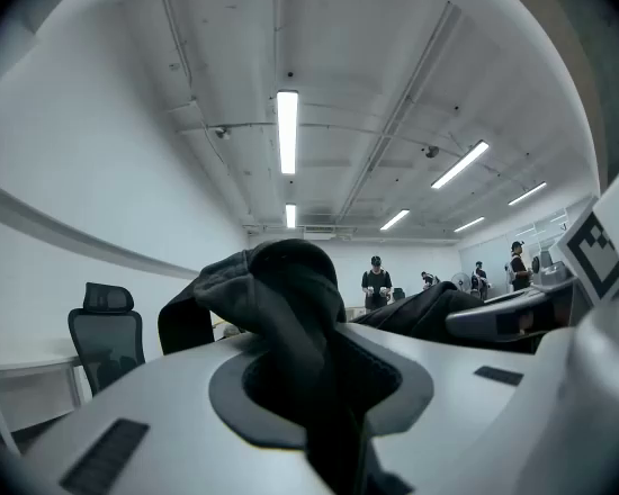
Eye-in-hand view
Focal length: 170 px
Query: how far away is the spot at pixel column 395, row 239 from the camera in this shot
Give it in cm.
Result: Approximately 483.0 cm
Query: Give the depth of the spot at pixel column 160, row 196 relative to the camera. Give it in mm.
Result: Approximately 1428 mm
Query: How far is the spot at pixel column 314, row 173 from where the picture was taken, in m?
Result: Approximately 2.920 m
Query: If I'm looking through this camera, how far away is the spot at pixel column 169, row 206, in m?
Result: Approximately 1.591 m
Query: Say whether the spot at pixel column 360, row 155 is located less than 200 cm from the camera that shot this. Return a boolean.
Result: False
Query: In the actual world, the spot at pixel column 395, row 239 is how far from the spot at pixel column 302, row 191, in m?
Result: Approximately 3.241 m
